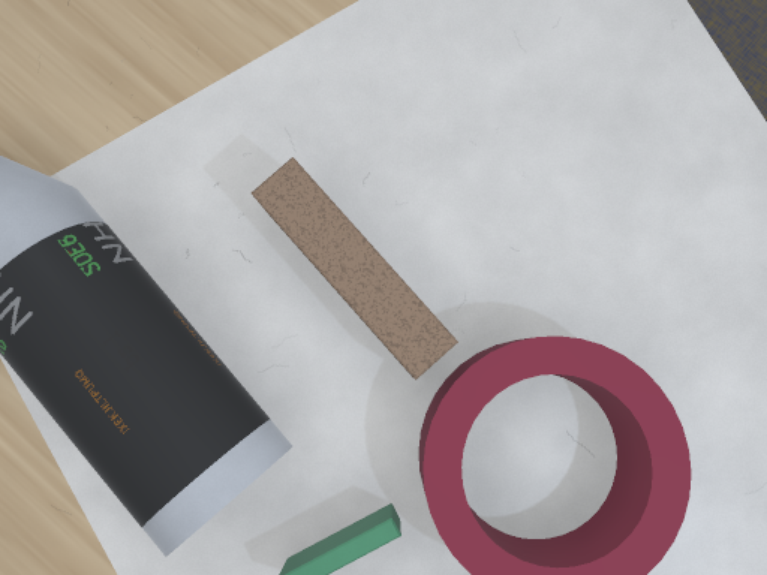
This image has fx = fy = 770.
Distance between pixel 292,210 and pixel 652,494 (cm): 18.4
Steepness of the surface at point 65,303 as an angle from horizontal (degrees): 13
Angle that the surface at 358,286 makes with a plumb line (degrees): 90
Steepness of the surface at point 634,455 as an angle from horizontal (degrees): 90
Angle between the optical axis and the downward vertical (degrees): 5
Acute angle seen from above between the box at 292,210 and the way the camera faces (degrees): 37
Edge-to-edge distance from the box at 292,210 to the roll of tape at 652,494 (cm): 1.1
